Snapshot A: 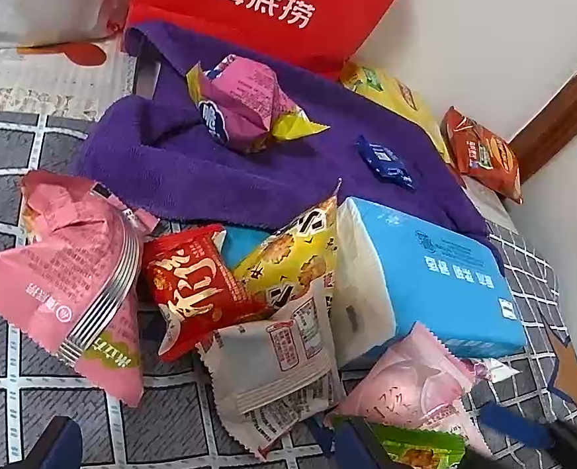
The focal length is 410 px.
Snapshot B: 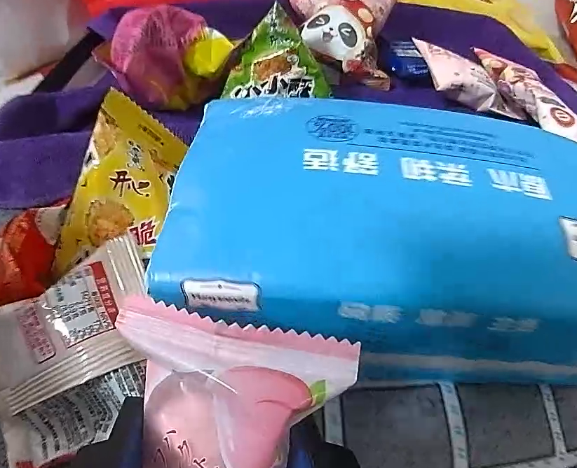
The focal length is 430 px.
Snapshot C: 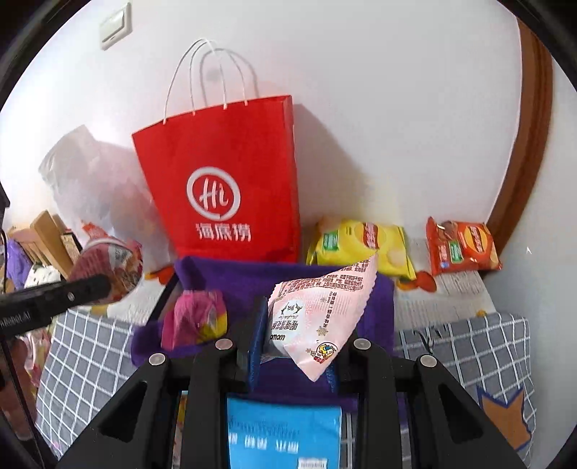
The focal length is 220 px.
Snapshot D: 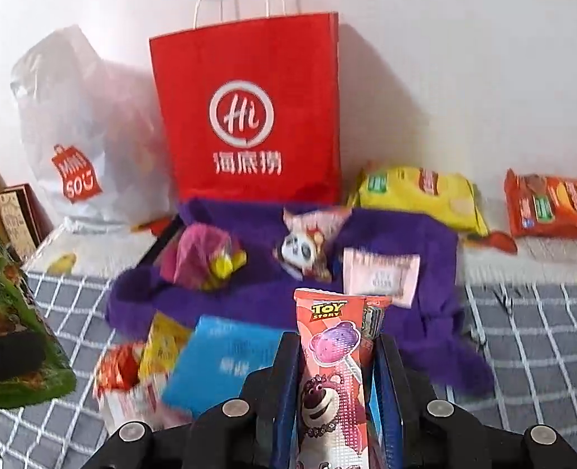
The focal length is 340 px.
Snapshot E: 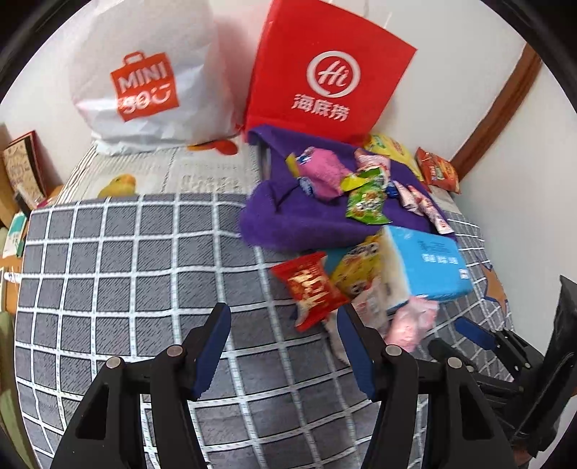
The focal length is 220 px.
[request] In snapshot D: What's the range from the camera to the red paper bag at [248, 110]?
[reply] 39.8 centimeters
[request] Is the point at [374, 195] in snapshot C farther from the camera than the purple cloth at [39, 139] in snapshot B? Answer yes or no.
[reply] yes
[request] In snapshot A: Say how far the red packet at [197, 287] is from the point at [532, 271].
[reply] 52.5 centimeters
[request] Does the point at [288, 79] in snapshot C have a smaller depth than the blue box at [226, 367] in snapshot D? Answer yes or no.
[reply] no
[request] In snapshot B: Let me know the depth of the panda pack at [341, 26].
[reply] 24.4 centimeters
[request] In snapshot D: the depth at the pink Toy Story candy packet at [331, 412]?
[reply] 8.6 centimeters
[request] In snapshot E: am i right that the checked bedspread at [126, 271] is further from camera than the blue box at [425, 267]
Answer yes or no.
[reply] no
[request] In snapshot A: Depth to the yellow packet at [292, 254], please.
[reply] 19.8 centimeters
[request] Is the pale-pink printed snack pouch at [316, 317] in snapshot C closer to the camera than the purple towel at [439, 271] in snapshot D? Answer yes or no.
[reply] yes
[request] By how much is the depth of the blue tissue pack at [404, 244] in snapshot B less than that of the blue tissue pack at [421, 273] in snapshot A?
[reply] 11.0 centimeters
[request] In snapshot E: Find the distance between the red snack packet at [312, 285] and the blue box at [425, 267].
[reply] 12.9 centimeters
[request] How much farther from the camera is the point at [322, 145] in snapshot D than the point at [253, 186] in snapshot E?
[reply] 11.7 centimeters
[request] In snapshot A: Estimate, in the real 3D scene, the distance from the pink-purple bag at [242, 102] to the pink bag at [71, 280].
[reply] 16.2 centimeters
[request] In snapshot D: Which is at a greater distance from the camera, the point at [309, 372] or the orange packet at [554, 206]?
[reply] the orange packet at [554, 206]
